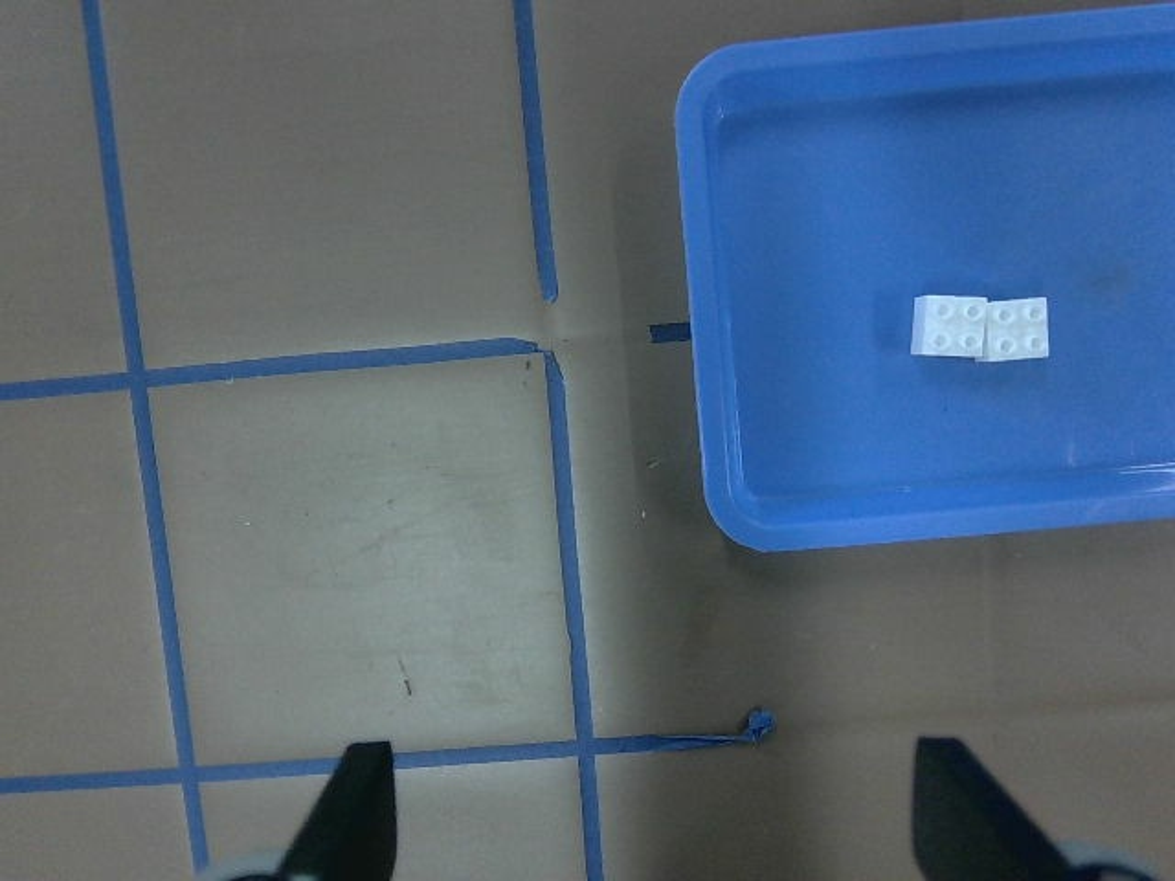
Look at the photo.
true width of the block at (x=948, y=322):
3.7 centimeters
